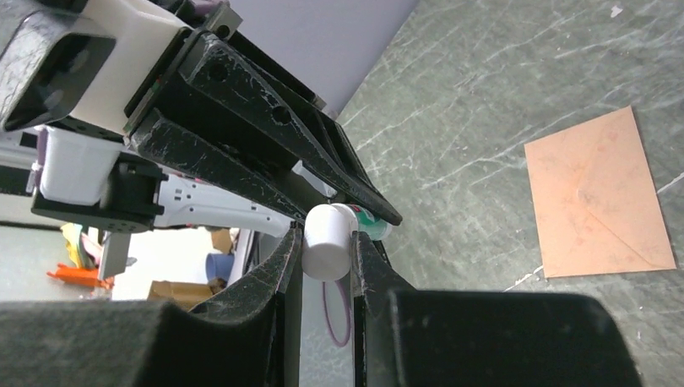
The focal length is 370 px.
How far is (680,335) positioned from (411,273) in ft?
1.025

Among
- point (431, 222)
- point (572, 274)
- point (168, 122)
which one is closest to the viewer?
point (168, 122)

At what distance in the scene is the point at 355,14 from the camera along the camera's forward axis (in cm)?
67.8

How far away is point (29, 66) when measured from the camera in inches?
4.44

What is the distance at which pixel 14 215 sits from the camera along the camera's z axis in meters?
2.979

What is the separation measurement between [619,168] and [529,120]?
0.395 ft

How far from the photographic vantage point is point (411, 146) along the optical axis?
61.1 centimetres

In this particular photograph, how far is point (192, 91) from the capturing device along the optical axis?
0.159m

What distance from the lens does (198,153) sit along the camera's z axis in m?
0.166

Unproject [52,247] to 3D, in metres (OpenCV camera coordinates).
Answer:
(-2.355, 0.436, 2.984)

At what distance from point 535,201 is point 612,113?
11.8cm

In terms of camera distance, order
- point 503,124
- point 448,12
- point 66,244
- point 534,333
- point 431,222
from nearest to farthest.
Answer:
point 534,333 → point 503,124 → point 431,222 → point 448,12 → point 66,244

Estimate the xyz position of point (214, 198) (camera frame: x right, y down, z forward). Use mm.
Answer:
(-181, 8, 523)

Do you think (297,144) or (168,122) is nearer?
(168,122)

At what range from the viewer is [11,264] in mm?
2771

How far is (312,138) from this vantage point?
17.7 cm

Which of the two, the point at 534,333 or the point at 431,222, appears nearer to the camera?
the point at 534,333

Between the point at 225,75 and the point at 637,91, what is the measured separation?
1.337 ft

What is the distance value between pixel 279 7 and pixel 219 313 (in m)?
0.699

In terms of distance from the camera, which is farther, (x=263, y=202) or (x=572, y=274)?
(x=572, y=274)

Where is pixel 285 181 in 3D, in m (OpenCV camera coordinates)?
(-0.029, -0.006, 0.188)

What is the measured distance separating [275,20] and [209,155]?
0.570 metres

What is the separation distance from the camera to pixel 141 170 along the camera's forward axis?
47.3 cm
